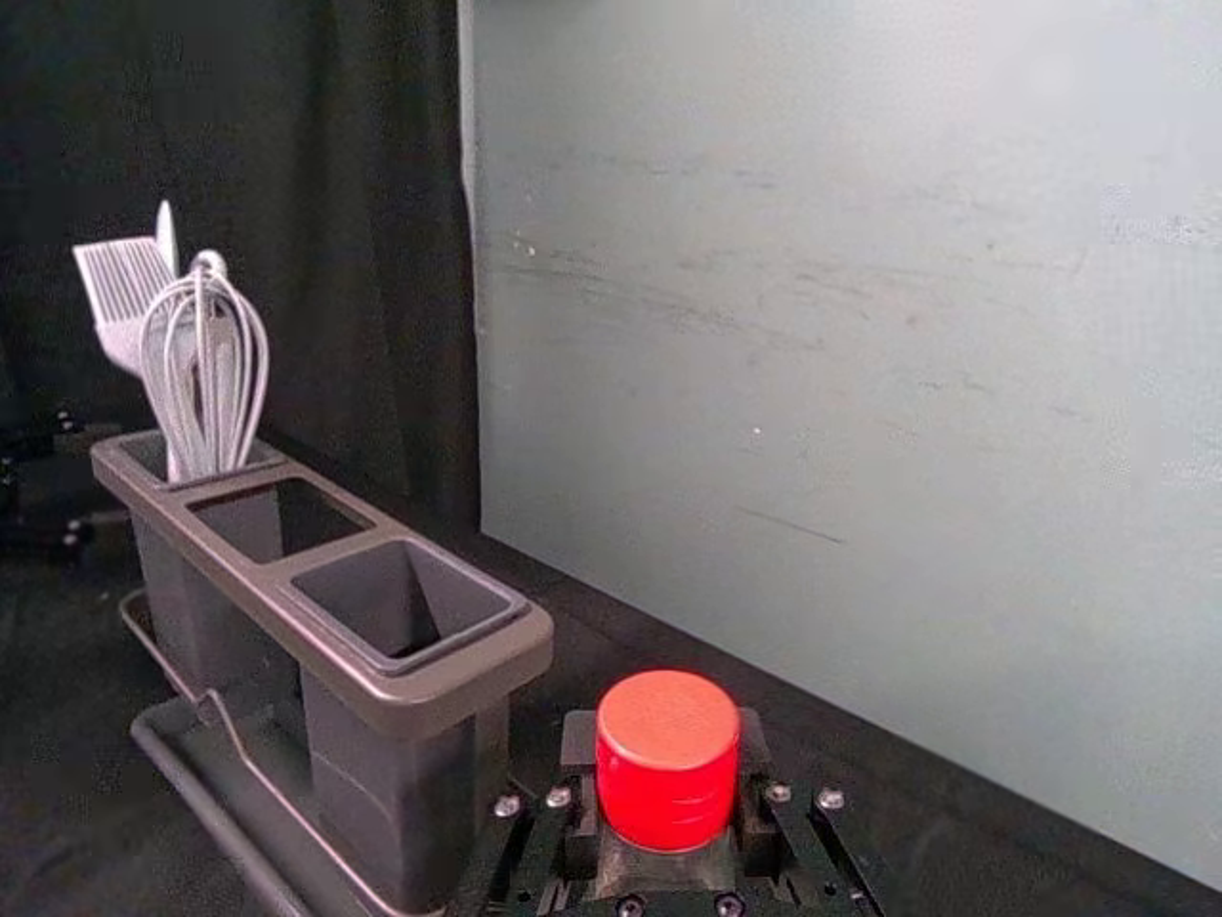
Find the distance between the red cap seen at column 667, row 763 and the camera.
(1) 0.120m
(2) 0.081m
1
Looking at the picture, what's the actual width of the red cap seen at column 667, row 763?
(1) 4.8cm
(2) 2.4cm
2
